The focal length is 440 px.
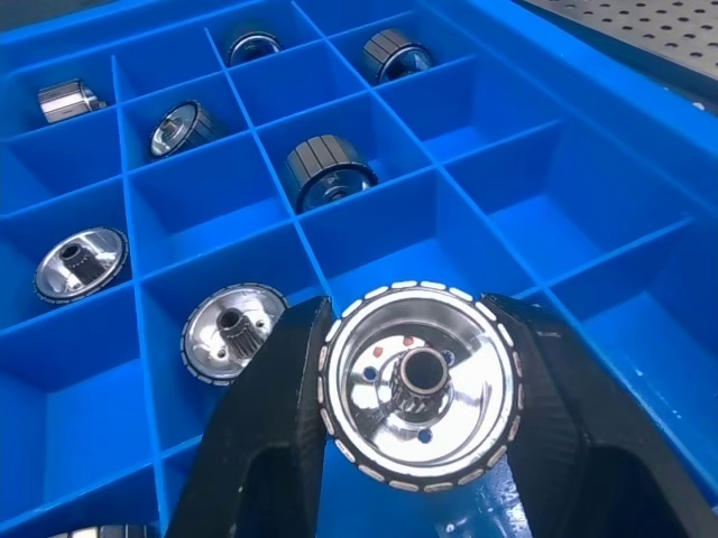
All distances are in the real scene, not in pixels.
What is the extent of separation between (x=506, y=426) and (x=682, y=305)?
0.092 m

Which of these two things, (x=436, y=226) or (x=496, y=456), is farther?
(x=436, y=226)

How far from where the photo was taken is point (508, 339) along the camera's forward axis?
8.1cm

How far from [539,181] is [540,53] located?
0.045 m

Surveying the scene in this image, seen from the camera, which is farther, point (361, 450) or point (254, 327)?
point (254, 327)

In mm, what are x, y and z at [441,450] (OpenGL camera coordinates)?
(14, -31, -76)

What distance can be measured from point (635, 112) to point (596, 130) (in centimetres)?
1.5

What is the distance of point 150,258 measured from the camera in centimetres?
15.1

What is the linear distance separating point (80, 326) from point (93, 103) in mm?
143

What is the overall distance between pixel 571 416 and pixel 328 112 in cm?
15.1

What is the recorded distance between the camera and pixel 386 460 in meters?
0.075

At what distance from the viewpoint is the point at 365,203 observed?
5.77 inches

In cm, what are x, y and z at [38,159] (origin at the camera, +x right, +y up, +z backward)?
(-14.5, 5.1, -19.5)

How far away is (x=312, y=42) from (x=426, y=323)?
0.581ft

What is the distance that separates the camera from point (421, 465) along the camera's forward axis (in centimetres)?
7.5

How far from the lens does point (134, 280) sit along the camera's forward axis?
0.439ft

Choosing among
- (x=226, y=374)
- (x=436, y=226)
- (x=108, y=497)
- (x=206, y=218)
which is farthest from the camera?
(x=206, y=218)

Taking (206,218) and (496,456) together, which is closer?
(496,456)

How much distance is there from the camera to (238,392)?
72mm

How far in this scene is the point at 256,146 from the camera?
0.176m

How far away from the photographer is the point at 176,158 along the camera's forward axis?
6.65 inches

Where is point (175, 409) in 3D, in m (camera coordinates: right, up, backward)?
(-0.049, -0.037, -0.117)

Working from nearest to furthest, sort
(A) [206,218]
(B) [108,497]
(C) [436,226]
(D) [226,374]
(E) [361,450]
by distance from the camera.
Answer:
(E) [361,450] < (B) [108,497] < (D) [226,374] < (C) [436,226] < (A) [206,218]
